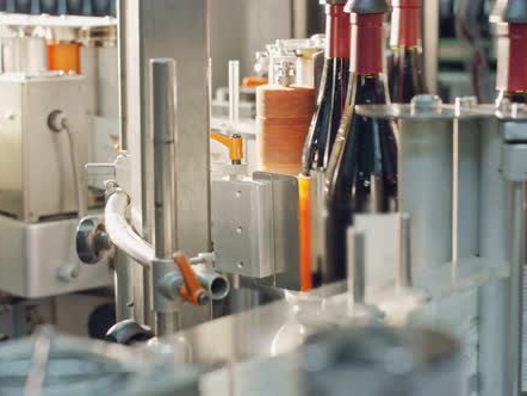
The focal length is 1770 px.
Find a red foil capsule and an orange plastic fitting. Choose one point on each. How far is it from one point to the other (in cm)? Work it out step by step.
Red foil capsule: at (522, 56), depth ≈ 158.6 cm
Orange plastic fitting: at (190, 282), depth ≈ 160.7 cm
Gap in the image plane ≈ 36.2 cm
Depth gap = 160.7 - 158.6 = 2.1 cm
Distance = √(gap in the image plane² + depth gap²) = √(36.2² + 2.1²) = 36.3 cm
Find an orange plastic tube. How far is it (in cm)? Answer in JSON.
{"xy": [305, 231], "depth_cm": 161.6}
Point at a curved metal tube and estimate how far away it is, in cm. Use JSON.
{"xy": [125, 230], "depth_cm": 180.9}
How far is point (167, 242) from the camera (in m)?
1.611
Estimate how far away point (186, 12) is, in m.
1.878
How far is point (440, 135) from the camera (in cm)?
151.3
